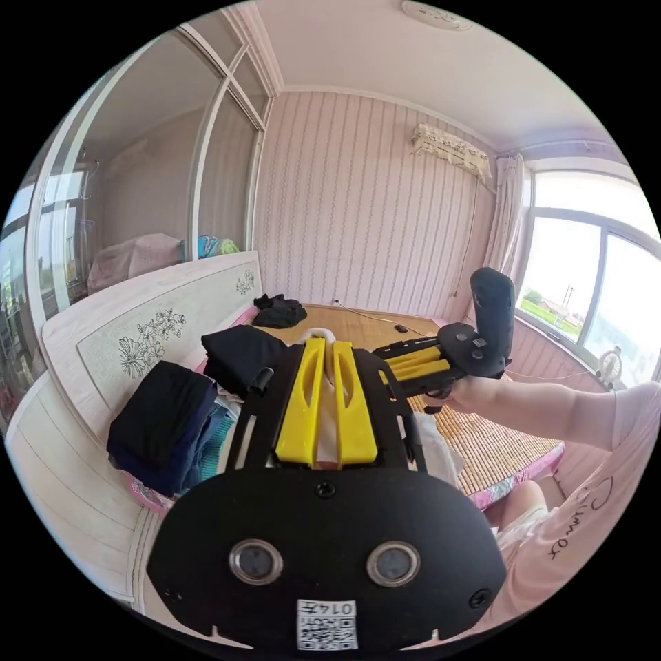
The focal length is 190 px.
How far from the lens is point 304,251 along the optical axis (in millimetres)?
2002

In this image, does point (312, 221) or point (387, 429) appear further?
point (312, 221)

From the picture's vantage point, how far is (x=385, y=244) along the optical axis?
6.497 feet

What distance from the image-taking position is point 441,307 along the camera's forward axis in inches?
90.08

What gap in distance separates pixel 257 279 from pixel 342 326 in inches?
42.67

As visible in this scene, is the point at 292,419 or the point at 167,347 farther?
the point at 167,347

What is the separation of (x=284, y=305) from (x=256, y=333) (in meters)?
1.20

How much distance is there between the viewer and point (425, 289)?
7.202ft

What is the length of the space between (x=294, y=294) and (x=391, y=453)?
2.27 m

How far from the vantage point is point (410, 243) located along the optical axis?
1968mm

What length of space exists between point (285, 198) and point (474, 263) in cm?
243.4

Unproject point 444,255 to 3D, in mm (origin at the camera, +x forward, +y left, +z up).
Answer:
(2013, -1360, 994)

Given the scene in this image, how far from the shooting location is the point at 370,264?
2.07 meters

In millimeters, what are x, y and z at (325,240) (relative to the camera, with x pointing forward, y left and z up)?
(1954, 78, 1041)

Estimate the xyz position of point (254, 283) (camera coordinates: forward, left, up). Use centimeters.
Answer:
(190.4, 82.3, 56.4)

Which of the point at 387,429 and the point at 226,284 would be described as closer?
the point at 387,429

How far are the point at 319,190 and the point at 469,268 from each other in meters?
2.06

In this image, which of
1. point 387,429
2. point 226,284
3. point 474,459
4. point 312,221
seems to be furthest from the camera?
point 312,221

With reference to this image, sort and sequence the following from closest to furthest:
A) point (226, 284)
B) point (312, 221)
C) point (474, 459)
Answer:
point (474, 459) → point (226, 284) → point (312, 221)

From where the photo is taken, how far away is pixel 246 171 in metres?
1.43

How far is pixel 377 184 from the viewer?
168.1cm

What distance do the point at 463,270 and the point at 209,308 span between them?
274.7 centimetres

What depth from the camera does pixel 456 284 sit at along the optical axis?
2159 mm
